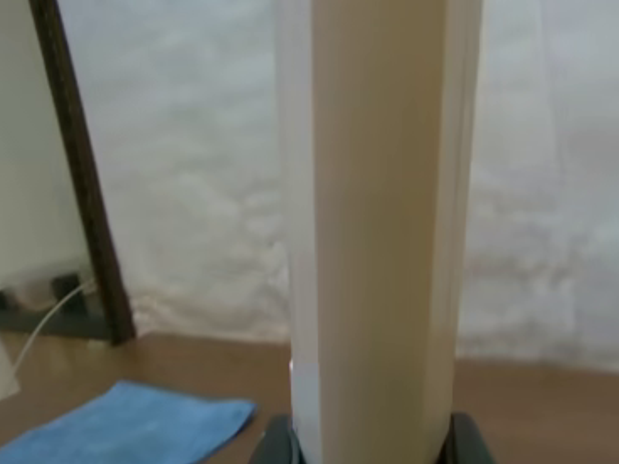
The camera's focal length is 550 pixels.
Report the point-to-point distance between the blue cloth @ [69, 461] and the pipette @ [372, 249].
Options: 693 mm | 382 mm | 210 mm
693 mm
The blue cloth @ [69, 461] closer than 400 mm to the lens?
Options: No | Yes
No
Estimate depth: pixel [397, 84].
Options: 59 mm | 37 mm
59 mm
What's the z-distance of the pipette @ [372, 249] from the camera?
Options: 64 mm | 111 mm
64 mm
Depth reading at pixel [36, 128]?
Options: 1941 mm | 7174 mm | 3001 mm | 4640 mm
1941 mm
